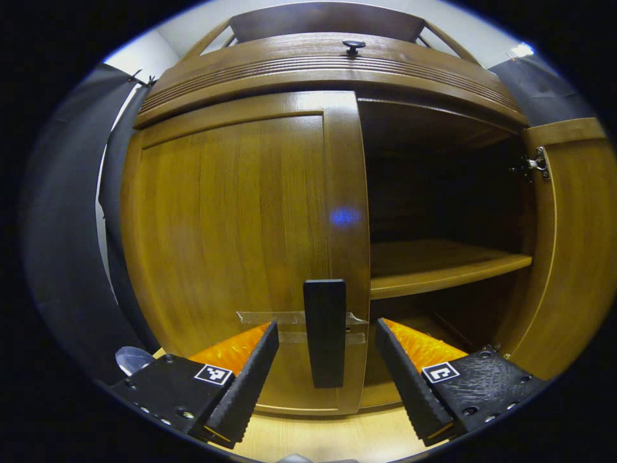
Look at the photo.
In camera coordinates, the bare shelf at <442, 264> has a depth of 0.222 m.
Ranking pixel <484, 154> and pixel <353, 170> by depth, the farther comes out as pixel <484, 154>.
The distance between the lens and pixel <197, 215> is 0.163 m.
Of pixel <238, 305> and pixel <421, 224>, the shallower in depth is pixel <238, 305>.
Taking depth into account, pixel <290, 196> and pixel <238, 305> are 0.117 m apart.
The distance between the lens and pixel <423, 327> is 0.442 m.
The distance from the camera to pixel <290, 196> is 0.159 m.
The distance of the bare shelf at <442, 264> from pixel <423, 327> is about 0.364 m.
